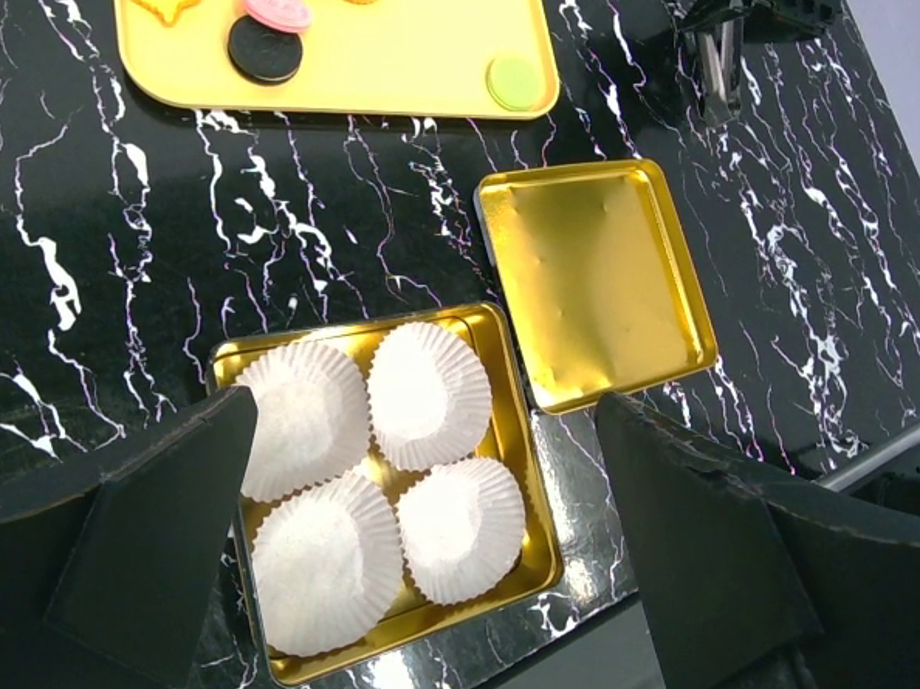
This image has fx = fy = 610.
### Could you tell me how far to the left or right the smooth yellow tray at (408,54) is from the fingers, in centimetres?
left 1.8cm

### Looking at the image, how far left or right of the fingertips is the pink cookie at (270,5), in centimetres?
left 10.4cm

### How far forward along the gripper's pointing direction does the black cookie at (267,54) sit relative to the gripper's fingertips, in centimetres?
29.7cm

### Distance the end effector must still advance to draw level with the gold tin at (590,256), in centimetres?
25.7cm

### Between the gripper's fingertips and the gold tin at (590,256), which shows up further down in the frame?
the gripper's fingertips

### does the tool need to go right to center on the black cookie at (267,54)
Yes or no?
no

